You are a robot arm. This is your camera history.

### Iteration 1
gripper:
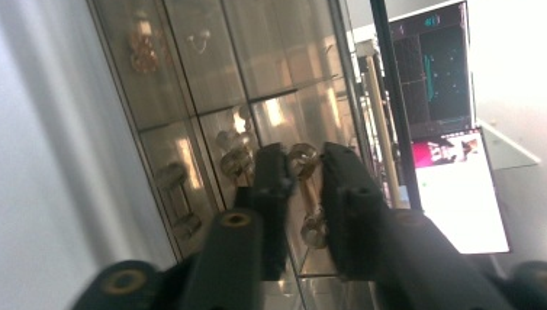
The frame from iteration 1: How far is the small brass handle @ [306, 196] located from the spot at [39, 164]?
Around 9.6 cm.
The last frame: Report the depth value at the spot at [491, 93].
Around 280.7 cm.

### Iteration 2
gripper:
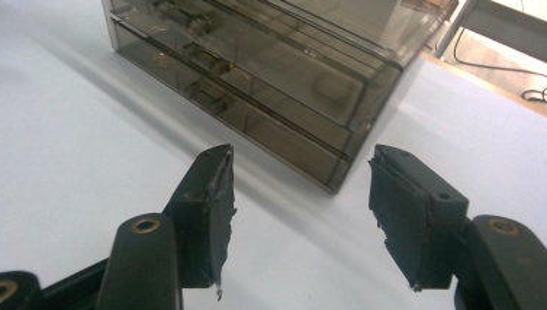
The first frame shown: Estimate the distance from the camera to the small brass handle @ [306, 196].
Around 10.6 cm.

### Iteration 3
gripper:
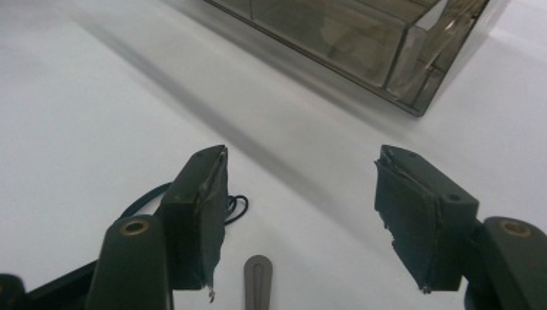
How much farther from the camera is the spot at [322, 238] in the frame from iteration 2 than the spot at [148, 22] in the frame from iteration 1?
7.8 cm.
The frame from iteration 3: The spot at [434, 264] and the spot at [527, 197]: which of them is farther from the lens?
The spot at [527, 197].
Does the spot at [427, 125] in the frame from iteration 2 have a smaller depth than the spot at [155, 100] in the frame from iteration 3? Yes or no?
No.
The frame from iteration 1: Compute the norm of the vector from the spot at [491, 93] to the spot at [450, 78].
Around 179.0 cm.
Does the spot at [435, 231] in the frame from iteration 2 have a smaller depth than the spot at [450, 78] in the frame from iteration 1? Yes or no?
Yes.
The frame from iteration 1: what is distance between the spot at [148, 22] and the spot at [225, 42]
Around 3.6 cm.
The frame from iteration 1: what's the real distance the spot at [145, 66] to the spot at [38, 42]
Around 3.9 cm.
